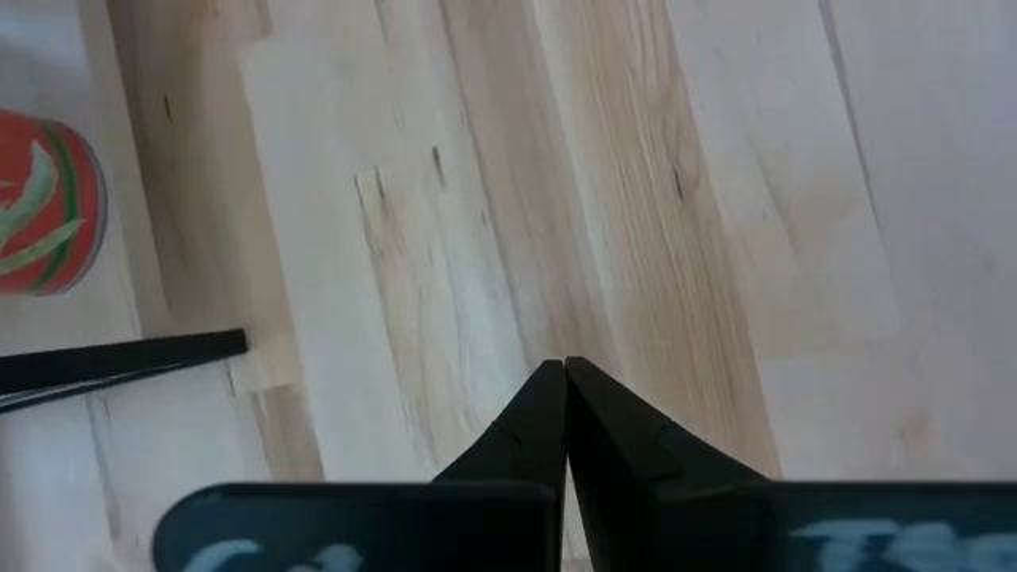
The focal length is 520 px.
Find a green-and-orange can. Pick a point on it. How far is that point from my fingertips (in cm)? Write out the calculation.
Where the fingertips would meet: at (561, 381), depth ≈ 11.0 cm
Green-and-orange can: at (51, 173), depth ≈ 17.2 cm
Forward = object depth − fingertip depth = 17.2 − 11.0 = 6.2 cm
Right of the fingertips ≈ -16.6 cm
Down from the fingertips ≈ -5.9 cm
Straight-line distance = √(forward² + right² + down²) = √(6.2² + (-16.6)² + (-5.9)²) = 18.7 cm
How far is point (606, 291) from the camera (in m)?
0.182
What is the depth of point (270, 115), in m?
0.221
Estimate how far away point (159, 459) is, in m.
0.244
